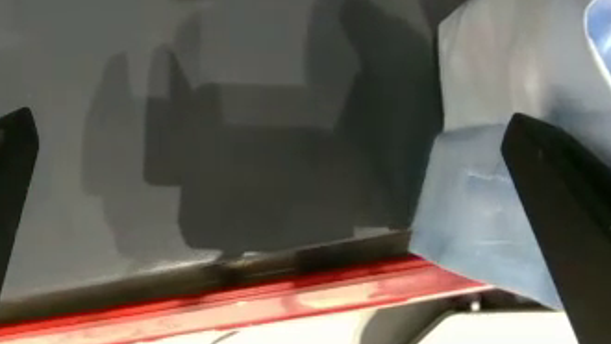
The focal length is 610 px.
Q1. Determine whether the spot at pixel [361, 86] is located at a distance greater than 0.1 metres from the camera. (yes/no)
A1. yes

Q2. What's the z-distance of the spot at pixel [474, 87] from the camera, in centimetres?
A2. 16.1 centimetres

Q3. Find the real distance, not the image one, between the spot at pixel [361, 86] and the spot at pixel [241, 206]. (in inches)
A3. 2.2 inches

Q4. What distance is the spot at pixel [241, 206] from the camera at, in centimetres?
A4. 20.5 centimetres

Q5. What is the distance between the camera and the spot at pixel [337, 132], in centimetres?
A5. 20.8 centimetres

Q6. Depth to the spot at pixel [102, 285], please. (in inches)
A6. 8.0 inches

